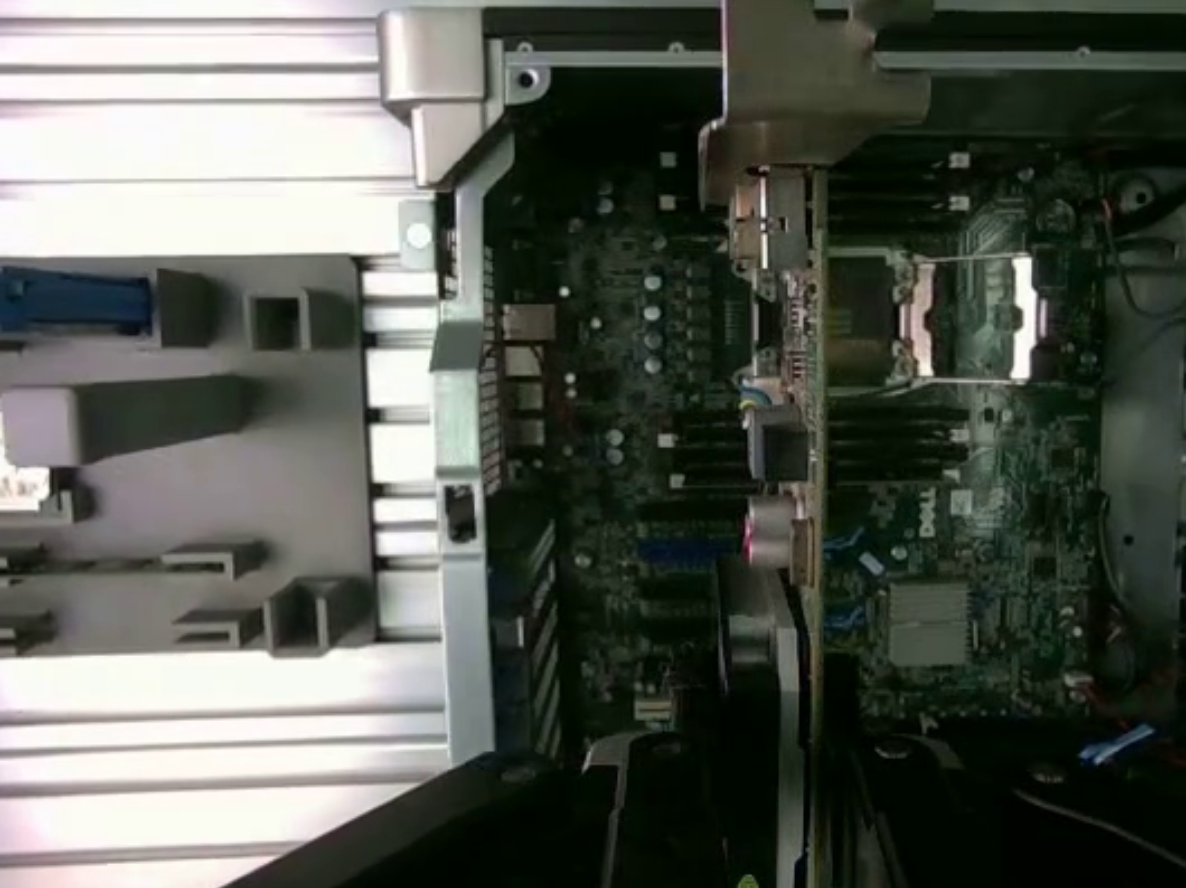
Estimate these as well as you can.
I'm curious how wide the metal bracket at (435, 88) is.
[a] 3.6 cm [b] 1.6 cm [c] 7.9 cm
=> a
